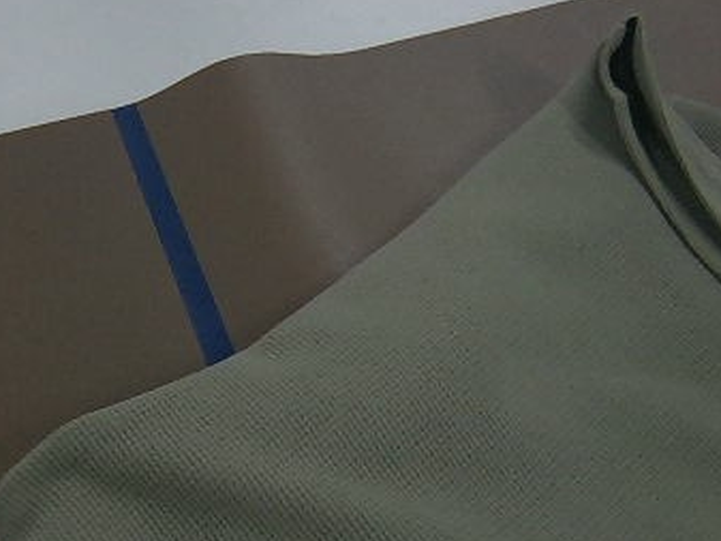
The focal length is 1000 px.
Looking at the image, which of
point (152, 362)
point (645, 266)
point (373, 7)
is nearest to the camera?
point (152, 362)

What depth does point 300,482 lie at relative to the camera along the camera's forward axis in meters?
0.305

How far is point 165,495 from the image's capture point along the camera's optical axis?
0.979ft

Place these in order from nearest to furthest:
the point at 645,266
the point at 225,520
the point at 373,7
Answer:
the point at 225,520 < the point at 645,266 < the point at 373,7

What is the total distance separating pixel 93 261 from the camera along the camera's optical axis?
35.1cm

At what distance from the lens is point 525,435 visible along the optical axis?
0.324 meters

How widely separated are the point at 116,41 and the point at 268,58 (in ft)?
0.638

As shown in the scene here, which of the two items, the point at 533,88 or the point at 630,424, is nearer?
the point at 630,424

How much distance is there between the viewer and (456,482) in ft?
1.025

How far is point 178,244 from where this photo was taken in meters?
0.359

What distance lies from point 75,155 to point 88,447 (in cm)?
13.0

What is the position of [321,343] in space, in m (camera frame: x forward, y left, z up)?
(0.335, 0.013, -0.025)

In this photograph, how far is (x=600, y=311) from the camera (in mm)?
357

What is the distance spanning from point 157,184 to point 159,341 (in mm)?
70

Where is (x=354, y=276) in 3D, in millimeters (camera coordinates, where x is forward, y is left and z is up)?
(352, 2, -2)

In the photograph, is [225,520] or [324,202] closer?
[225,520]

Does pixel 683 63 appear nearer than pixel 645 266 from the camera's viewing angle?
No

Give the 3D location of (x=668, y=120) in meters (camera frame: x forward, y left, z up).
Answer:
(0.391, -0.116, 0.056)

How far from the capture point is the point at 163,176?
37.7 cm

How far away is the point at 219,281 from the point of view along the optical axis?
13.84 inches

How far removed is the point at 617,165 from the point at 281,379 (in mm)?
163

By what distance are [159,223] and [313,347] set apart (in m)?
0.078

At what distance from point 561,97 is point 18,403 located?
24.4cm
